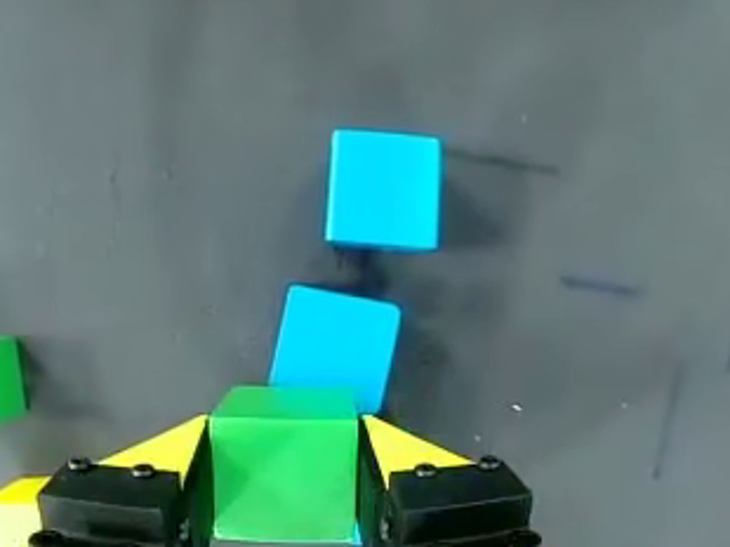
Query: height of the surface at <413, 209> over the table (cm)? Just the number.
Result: 3.0
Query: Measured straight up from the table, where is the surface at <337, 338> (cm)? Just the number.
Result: 3.0
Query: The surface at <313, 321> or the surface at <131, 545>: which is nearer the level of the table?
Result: surface at <313, 321>
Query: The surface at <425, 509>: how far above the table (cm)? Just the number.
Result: 9.4
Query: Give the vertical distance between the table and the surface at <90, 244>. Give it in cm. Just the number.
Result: 0.0
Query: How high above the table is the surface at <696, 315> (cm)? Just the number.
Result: 0.0
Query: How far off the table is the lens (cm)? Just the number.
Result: 15.9
